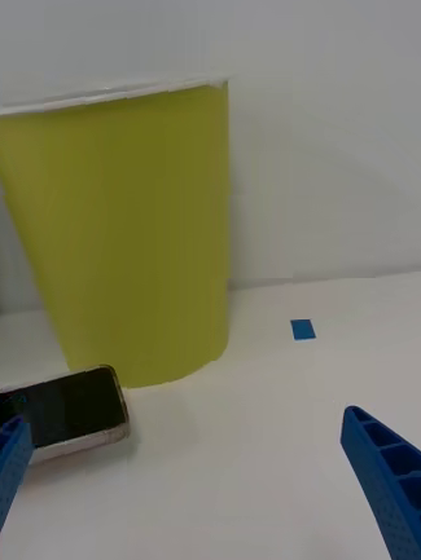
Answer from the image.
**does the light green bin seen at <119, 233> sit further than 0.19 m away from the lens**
yep

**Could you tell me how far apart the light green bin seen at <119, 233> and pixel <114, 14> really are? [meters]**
0.239

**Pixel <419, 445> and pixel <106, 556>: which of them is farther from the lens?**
pixel <419, 445>

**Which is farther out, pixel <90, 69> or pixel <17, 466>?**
pixel <90, 69>

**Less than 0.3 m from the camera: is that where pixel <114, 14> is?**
nope

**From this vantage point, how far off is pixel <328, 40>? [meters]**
0.479

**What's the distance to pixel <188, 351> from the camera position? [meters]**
0.421

